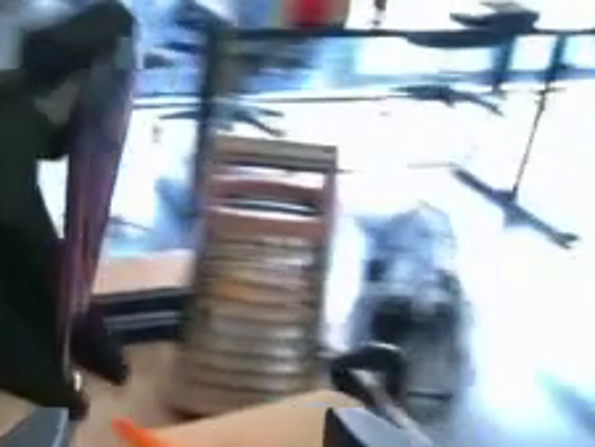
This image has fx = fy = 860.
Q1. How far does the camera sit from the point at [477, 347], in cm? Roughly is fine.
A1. Maybe 267 cm.

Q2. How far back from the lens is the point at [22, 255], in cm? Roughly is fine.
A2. About 22 cm.

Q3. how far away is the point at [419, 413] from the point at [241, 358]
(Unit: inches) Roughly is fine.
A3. Just about 65 in.

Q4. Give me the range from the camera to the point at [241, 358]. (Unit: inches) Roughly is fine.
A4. About 30 in.

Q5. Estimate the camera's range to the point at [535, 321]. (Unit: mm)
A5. Looks like 2879 mm.

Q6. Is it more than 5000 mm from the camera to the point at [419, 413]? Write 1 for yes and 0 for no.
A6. 0

